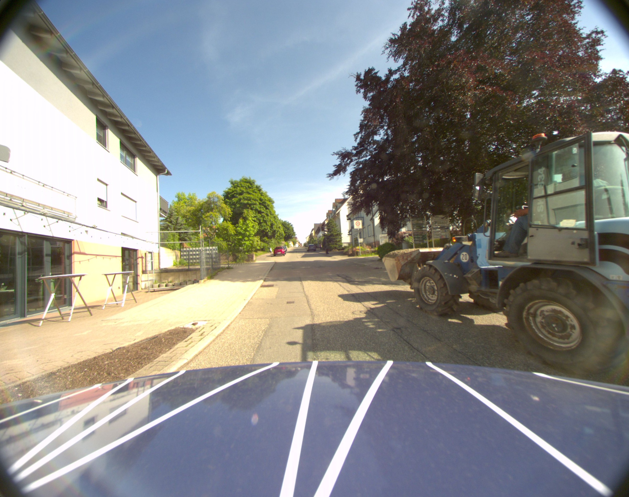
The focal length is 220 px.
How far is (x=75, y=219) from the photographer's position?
826 cm

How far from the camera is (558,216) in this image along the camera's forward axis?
2.44 meters

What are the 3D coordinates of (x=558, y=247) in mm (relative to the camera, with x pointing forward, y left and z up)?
(2389, -2625, 41)

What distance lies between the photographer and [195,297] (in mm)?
7480

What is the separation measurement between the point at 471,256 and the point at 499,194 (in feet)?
4.15

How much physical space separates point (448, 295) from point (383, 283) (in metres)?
4.95

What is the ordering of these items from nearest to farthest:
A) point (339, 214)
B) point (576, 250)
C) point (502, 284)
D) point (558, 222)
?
1. point (576, 250)
2. point (558, 222)
3. point (502, 284)
4. point (339, 214)

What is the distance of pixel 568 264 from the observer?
236cm

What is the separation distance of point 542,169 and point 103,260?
14.3 meters

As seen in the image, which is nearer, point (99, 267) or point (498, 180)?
point (498, 180)

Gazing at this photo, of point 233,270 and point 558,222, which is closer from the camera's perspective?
point 558,222

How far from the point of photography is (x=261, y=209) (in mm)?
29073

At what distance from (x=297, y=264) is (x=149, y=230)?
10.5 metres

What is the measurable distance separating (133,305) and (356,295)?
7.76 metres

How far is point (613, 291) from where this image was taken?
6.57 feet

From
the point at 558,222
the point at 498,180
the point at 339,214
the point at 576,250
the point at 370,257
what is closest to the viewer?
the point at 576,250

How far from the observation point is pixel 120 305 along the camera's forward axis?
28.3 feet

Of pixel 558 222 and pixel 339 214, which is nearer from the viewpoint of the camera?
pixel 558 222

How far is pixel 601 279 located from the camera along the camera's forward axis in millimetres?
2089

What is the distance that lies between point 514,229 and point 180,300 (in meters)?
8.64

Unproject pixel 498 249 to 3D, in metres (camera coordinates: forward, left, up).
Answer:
(3.68, -3.04, 0.03)

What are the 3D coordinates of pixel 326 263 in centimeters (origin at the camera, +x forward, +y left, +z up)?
(1854, -87, -103)

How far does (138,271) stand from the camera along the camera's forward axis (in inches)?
512
